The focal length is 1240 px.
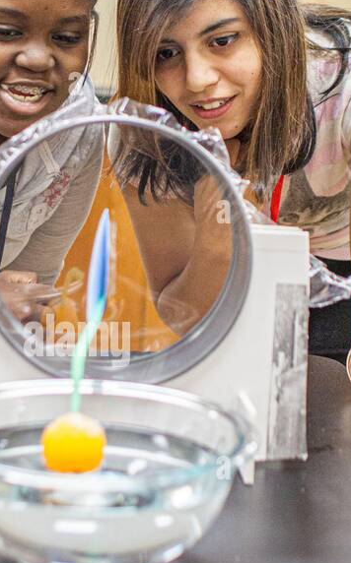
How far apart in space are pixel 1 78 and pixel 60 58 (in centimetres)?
6

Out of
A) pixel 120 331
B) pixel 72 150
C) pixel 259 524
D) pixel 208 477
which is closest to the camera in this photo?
pixel 208 477

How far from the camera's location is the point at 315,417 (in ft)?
3.51

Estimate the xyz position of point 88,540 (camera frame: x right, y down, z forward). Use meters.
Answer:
(-0.05, 0.14, 0.65)

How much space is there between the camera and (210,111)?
1348 millimetres

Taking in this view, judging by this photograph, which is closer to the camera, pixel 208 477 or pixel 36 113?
pixel 208 477

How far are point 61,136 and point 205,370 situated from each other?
301 mm

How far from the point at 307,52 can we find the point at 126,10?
21 cm

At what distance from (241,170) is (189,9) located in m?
0.20

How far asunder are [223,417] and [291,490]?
0.38 feet

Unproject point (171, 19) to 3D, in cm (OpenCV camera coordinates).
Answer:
(-1, -26, 128)

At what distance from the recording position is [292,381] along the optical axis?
934 mm

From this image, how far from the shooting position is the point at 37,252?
47.0 inches

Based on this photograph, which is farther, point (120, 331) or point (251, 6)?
point (251, 6)

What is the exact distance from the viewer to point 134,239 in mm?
1178

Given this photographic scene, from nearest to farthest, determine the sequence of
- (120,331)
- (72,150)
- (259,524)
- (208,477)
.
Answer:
1. (208,477)
2. (259,524)
3. (120,331)
4. (72,150)

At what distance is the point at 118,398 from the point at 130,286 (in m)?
0.21

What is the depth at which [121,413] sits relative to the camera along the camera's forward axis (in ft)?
2.81

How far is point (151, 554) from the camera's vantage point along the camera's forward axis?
2.23 ft

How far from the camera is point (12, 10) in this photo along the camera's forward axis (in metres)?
1.24

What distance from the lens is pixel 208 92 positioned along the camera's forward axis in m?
1.31

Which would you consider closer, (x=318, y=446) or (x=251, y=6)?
(x=318, y=446)

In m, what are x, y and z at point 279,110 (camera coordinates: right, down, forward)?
(0.11, -0.18, 1.36)
